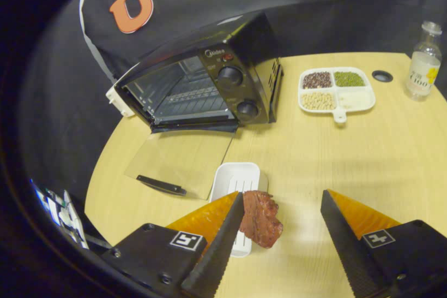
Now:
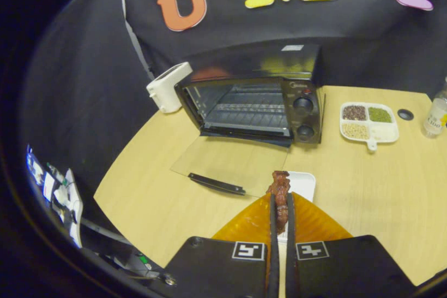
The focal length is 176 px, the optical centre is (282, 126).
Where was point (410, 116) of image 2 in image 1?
[388, 78]
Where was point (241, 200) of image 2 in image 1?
[190, 200]
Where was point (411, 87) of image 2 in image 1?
[386, 48]
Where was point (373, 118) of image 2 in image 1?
[340, 84]
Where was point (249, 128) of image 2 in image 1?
[193, 116]
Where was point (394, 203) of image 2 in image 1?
[381, 193]
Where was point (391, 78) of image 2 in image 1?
[361, 42]
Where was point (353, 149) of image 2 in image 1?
[316, 124]
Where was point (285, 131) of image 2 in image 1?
[229, 113]
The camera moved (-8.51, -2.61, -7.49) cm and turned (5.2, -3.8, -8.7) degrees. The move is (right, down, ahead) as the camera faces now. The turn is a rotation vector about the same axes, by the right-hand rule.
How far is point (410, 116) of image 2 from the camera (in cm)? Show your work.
In image 1: (388, 78)
Lens distortion: too large to triangulate
Estimated depth: about 43.4 cm
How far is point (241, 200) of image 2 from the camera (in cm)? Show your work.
In image 1: (190, 200)
Lens distortion: too large to triangulate
Estimated depth: about 32.4 cm
